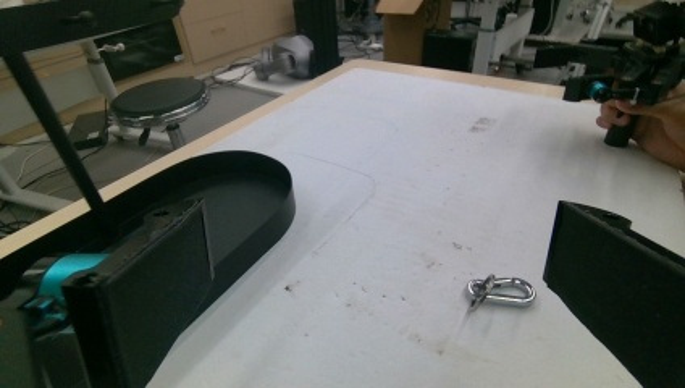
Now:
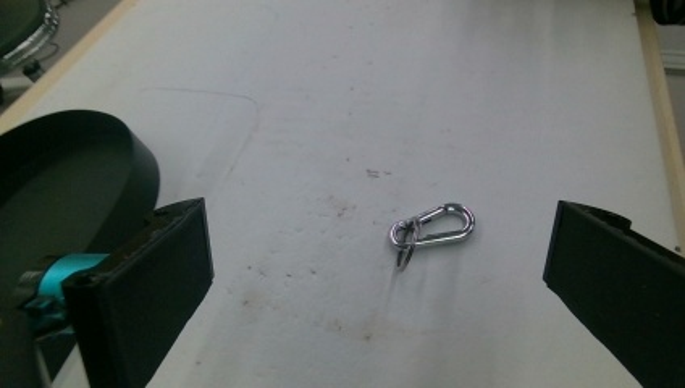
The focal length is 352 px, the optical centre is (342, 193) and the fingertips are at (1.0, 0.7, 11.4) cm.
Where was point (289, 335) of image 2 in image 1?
[379, 335]
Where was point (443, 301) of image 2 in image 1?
[504, 343]
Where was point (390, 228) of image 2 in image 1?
[467, 283]
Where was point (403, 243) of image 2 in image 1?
[476, 293]
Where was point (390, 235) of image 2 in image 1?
[467, 286]
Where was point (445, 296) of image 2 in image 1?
[505, 340]
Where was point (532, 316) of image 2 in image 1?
[578, 373]
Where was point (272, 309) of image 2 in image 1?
[368, 314]
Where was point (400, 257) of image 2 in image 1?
[473, 303]
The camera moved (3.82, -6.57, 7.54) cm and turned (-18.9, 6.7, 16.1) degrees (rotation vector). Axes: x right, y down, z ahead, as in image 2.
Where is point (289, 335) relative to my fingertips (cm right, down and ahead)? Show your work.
Match in image 1: (379, 335)
Lens distortion: small
Corrected for the turn = (379, 335) rotated by (18.9, -6.7, -16.1) degrees = (356, 204)
Shift in y = 204 − 335 = -131 px
Pixels from centre = 204 − 193 = 11 px
Depth = (focal length × move down − pixels from centre × move ahead) / shift = (352 × (-6.57) − 11 × 7.54) / (-131) = (-2312.64 − 82.94) / (-131) = -2395.58 / (-131) = 18.3 cm
Right of the camera = (x − centre x) × depth / focal length = (289 − 342) × 18.3 / 352 = -2.8 cm
Down from the camera = (y − centre y) × depth / focal length = (335 − 193) × 18.3 / 352 = 7.4 cm
From the fingertips = (right, down, depth) − fingertips = (-2.8, 7.4, 18.3) − (1.0, 0.7, 11.4) = (-3.8, 6.7, 6.9) cm
Is that point where the fingertips would close? no
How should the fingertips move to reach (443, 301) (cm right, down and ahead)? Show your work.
Match in image 1: (504, 343)
Lens distortion: small
Corrected for the turn = (504, 343) rotated by (18.9, -6.7, -16.1) degrees = (465, 177)
Shift in y = 177 − 301 = -124 px
Pixels from centre = 177 − 193 = -16 px
Depth = (focal length × move down − pixels from centre × move ahead) / shift = (352 × (-6.57) − (-16) × 7.54) / (-124) = (-2312.64 − (-120.64)) / (-124) = -2192 / (-124) = 17.7 cm
Right of the camera = (x − centre x) × depth / focal length = (443 − 342) × 17.7 / 352 = 5.1 cm
Down from the camera = (y − centre y) × depth / focal length = (301 − 193) × 17.7 / 352 = 5.4 cm
From the fingertips = (right, down, depth) − fingertips = (5.1, 5.4, 17.7) − (1.0, 0.7, 11.4) = (4.1, 4.7, 6.3) cm
Is that point where the fingertips would close? no
